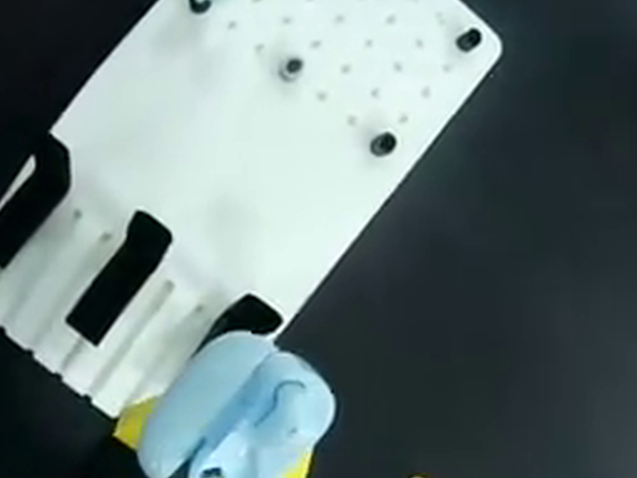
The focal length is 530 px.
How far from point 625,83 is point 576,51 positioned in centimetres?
4.5

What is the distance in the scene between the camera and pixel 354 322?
275mm

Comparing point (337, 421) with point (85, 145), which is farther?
point (337, 421)

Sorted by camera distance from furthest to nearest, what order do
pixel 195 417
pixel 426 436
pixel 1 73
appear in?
1. pixel 426 436
2. pixel 1 73
3. pixel 195 417

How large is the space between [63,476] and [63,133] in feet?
0.614

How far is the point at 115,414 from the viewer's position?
0.824ft

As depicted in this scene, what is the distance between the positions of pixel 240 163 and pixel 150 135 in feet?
0.155

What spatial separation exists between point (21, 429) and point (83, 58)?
0.203 m

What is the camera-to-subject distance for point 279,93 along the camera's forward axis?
26.0cm

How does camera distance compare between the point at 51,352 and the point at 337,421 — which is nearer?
the point at 51,352

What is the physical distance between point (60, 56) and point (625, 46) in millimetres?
349

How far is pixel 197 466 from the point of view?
0.133 m

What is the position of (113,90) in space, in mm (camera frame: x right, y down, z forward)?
(-104, -77, 247)

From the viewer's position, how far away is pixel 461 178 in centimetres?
28.2

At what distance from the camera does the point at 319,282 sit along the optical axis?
0.889 ft

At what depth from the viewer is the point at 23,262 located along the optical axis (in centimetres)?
24.1

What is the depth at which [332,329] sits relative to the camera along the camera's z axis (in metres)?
0.273

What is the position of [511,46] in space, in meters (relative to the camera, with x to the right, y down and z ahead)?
(0.113, -0.117, 0.285)

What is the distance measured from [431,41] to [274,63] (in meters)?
0.087

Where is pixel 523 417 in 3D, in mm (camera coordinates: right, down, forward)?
(127, 108, 295)

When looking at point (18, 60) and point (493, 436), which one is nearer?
point (18, 60)

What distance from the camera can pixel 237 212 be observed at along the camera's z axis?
259mm

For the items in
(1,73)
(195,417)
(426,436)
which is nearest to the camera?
(195,417)
